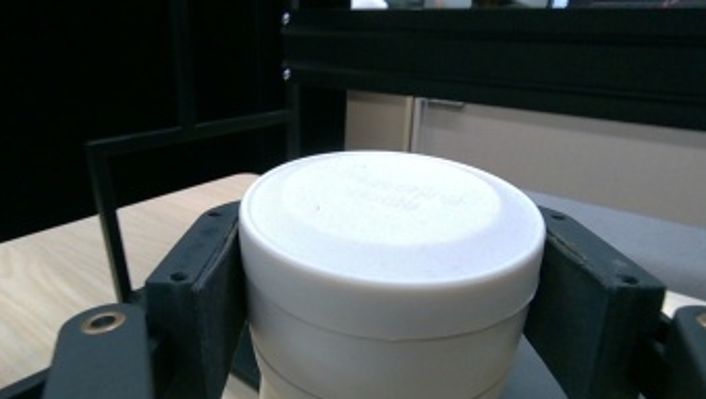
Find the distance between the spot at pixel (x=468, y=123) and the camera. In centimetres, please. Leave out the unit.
151.4
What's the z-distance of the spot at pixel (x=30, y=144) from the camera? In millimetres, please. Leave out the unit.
1008
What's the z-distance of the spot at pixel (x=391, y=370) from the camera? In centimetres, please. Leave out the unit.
6.7
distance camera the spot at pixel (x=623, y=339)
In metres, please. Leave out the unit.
0.070
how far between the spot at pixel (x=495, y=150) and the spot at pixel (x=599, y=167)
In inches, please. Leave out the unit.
12.0
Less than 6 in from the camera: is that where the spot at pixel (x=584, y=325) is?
yep
